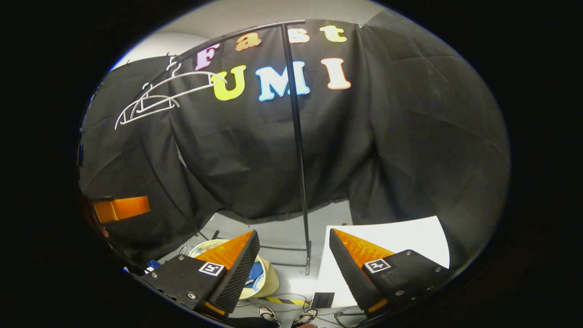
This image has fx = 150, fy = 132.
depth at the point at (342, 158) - 41.5 in
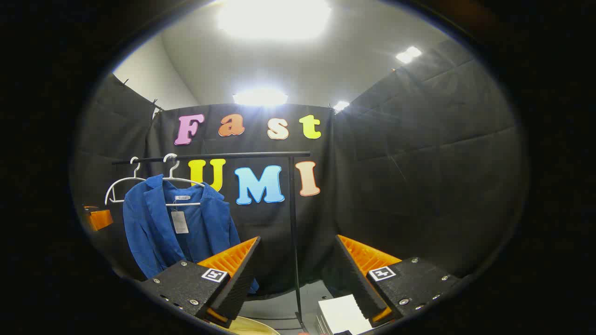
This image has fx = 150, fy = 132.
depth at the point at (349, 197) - 42.8 in
